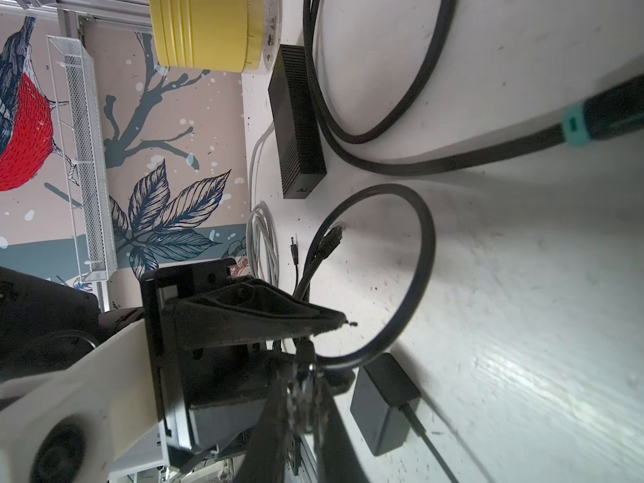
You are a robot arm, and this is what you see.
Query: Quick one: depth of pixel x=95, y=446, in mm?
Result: approx. 92 millimetres
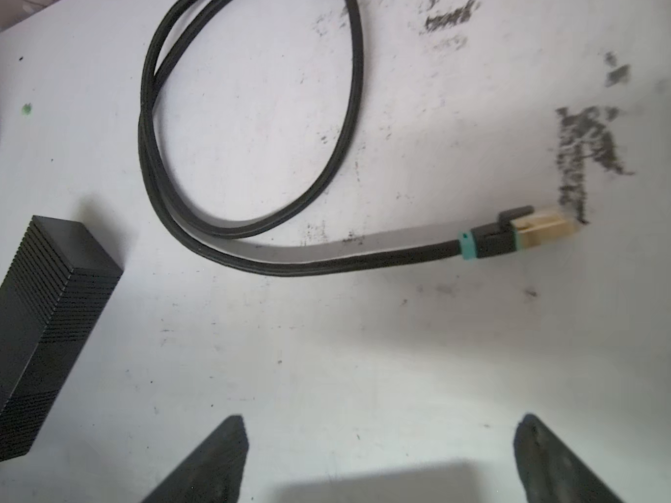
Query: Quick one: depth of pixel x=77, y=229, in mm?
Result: approx. 267 millimetres
